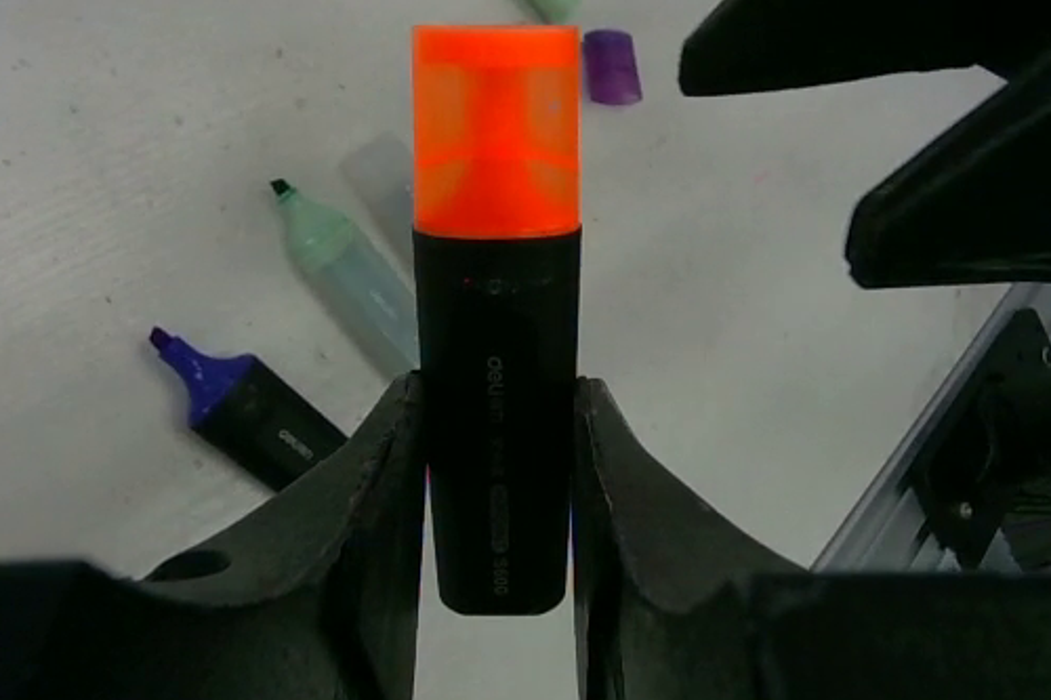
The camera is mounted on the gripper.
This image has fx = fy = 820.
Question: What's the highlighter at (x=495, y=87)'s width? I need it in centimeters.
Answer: That'd be about 2.5 cm.

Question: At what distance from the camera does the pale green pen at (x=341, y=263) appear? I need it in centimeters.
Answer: Roughly 26.9 cm.

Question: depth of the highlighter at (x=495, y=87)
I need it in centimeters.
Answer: I'd say 12.0 cm.

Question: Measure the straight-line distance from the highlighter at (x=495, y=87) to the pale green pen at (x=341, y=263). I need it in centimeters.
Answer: Roughly 16.4 cm.

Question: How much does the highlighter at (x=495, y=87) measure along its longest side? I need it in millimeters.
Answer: It measures roughly 98 mm.

